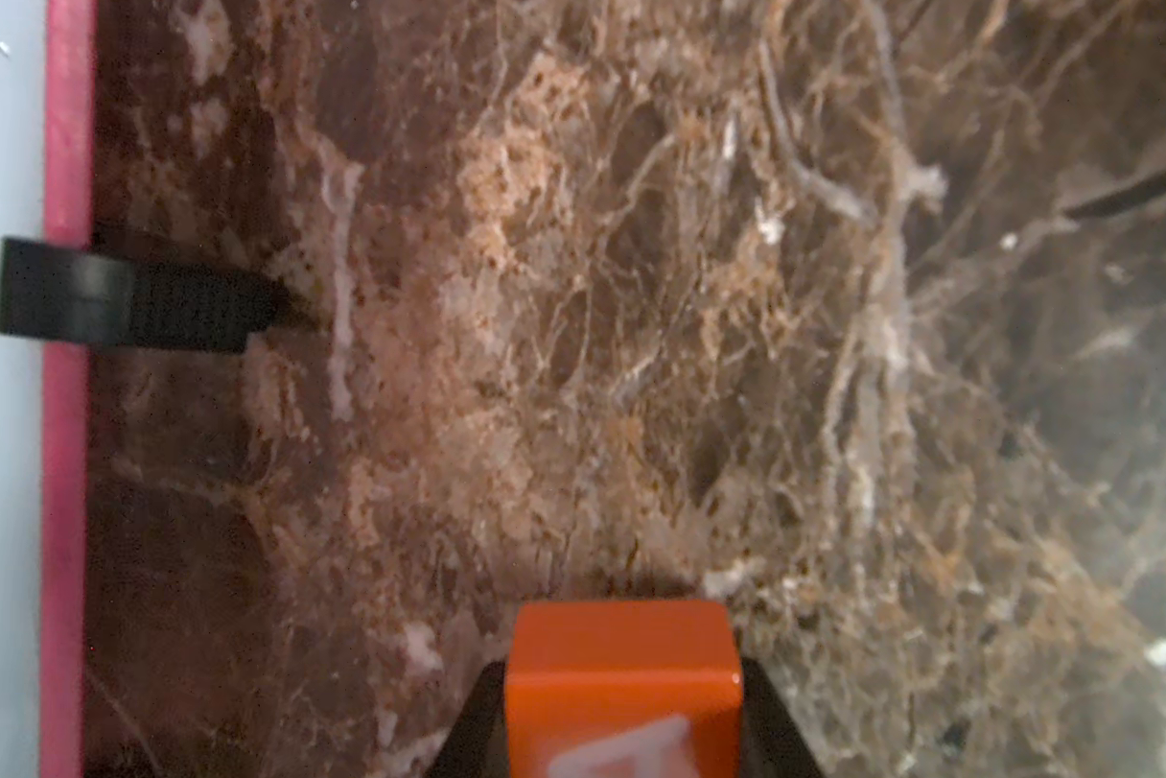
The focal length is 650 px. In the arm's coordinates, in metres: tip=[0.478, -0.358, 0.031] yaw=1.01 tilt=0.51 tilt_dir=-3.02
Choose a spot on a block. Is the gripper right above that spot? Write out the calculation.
Block: at (623, 672)
Spot straight below the gripper: (624, 696)
Gap right in the picture: about 0.004 m
Gap up in the picture: about 0.012 m
Picture right, in the arm's axes = (cos(yaw), sin(yaw)) = (cos(1.01), sin(1.01)) = (0.532, 0.847)
Picture up, in the arm's axes = (-sin(yaw), cos(yaw)) = (-0.847, 0.532)
Move = gap right * picture right + gap up * picture up = 0.004 * (0.532, 0.847) + 0.012 * (-0.847, 0.532) = (-0.008, 0.010) m
New position = tip + move = (0.478, -0.358) + (-0.008, 0.010) = (0.470, -0.348) m
Distance to move = sqrt((-0.008)^2 + 0.010^2) = 0.013 m
Lined up (within 0.02 m)? 0.013 < 0.02, so yes
